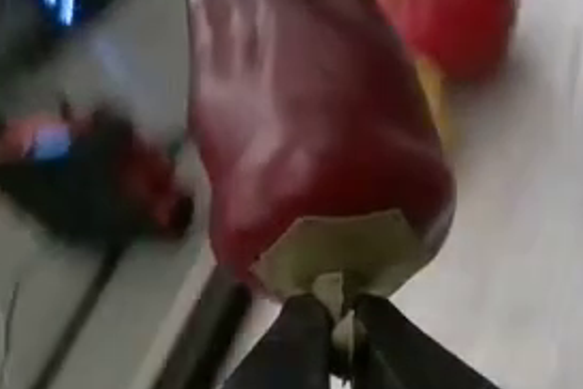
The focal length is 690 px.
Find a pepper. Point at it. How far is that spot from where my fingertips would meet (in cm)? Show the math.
Where the fingertips would meet: pixel (340, 333), depth ~ 11.0 cm
Pepper: pixel (310, 86), depth ~ 10.7 cm
Ahead = object depth - fingertip depth = 10.7 - 11.0 = -0.3 cm
Right of the fingertips ~ -0.5 cm
Down from the fingertips ~ -3.8 cm
Distance = sqrt(ahead**2 + right**2 + down**2) = sqrt((-0.3)**2 + (-0.5)**2 + (-3.8)**2) = 3.8 cm
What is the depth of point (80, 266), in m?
1.984
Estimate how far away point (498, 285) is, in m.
0.256
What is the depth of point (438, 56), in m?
0.308
